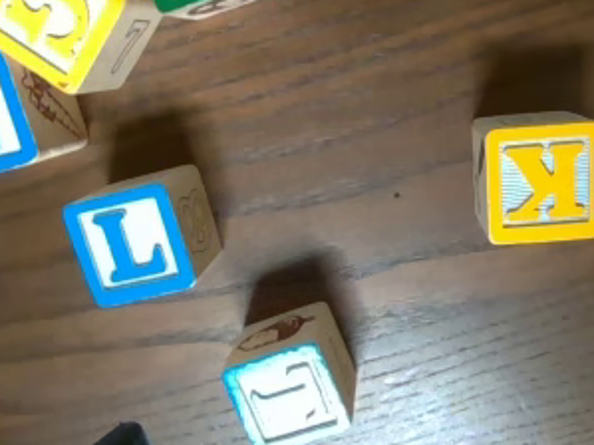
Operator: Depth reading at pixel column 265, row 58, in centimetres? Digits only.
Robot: 19.1
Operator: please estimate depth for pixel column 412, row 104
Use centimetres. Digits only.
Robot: 18.8
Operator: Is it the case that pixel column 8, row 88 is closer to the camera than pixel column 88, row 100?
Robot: yes
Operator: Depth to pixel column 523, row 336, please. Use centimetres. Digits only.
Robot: 20.1
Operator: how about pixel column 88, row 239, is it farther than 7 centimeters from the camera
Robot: yes
